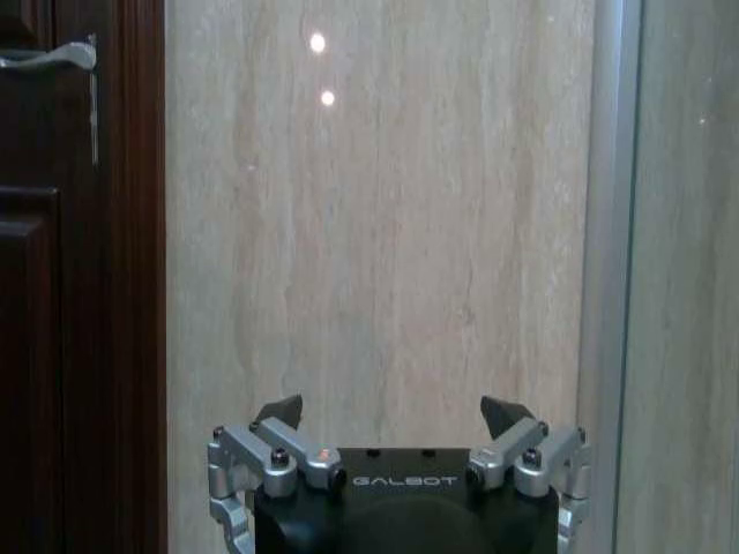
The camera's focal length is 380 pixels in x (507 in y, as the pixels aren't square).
Input: Range to pixel (679, 423)? I need it in mm.
Output: The distance from the camera to pixel (679, 423) comes out to 482mm.
Input: Does pixel (497, 473) appear closer to the camera than pixel (549, 188) in this picture?
Output: yes
Input: Determine whether pixel (283, 169) is positioned at a distance of less than 270mm from the camera.
Output: no
Input: What is the distance between the camera and pixel (667, 43)? I need it in mm.
Output: Seen from the camera, pixel (667, 43) lies at a depth of 454mm.
Input: What's the camera's distance to pixel (525, 189)? I need it in mm.
Output: The distance from the camera to pixel (525, 189) comes out to 460mm.
Input: What's the depth of pixel (455, 178) in this frame? I need it in mm.
Output: The distance from the camera to pixel (455, 178) comes out to 452mm.
Input: What's the straight distance from pixel (679, 423) over to pixel (283, 169)? I need it in mm.
Output: Pixel (679, 423) and pixel (283, 169) are 563mm apart.
